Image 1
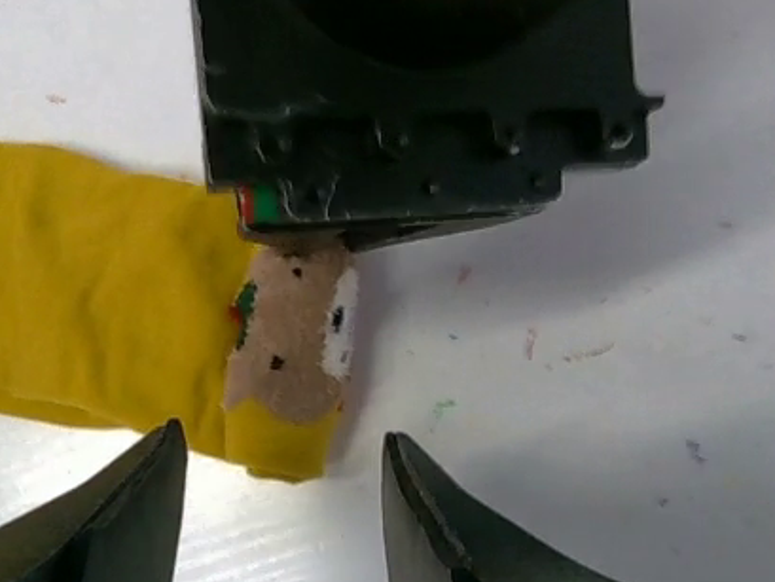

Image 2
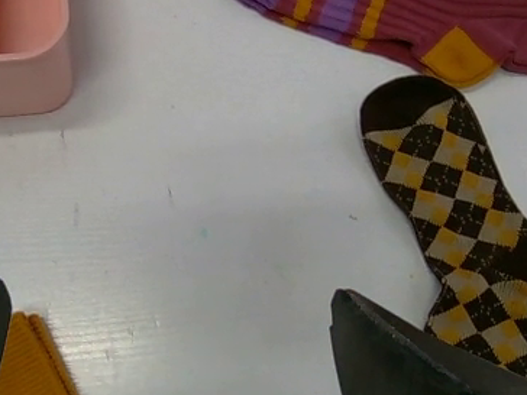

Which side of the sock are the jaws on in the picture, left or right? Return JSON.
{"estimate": "left"}
